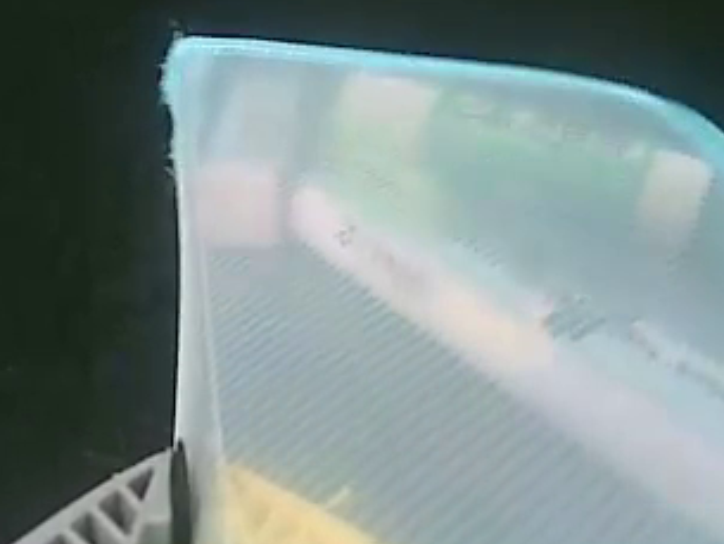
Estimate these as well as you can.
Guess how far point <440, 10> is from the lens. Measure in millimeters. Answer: Maybe 329 mm.
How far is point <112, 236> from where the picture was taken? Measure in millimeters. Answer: Roughly 314 mm.
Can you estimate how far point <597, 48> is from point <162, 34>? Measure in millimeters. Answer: Straight line: 129 mm.
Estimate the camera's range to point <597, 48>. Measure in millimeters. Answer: Its depth is about 327 mm.
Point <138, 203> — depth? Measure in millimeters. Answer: That's 317 mm.
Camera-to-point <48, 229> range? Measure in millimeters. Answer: Estimated at 314 mm.
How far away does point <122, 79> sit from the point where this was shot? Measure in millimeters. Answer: Its depth is about 327 mm.
